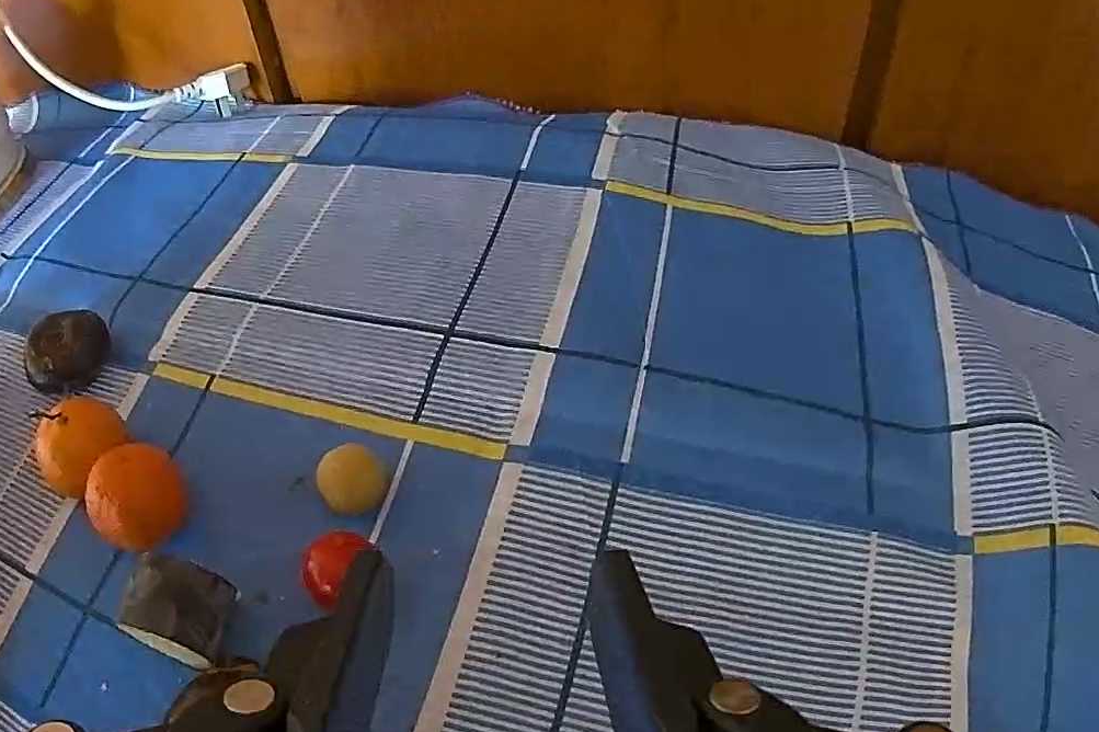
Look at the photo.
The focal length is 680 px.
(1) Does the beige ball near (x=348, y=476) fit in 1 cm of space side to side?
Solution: No
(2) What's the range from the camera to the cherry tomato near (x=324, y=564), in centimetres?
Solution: 20.1 cm
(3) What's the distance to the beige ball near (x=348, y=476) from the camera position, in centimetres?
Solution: 22.5 cm
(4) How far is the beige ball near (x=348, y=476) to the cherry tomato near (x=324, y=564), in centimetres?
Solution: 3.5 cm
